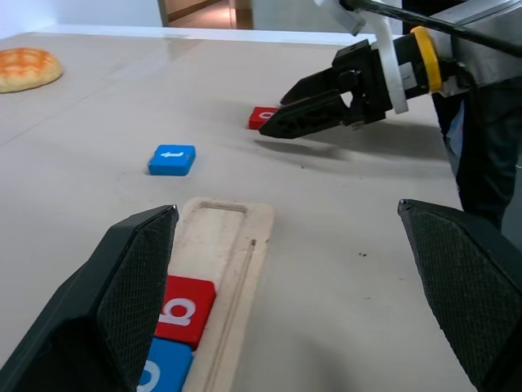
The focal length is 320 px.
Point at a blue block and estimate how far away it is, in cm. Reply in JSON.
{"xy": [173, 159], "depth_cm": 24.6}
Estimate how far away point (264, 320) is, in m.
0.150
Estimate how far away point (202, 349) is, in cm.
13.6
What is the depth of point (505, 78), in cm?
22.0
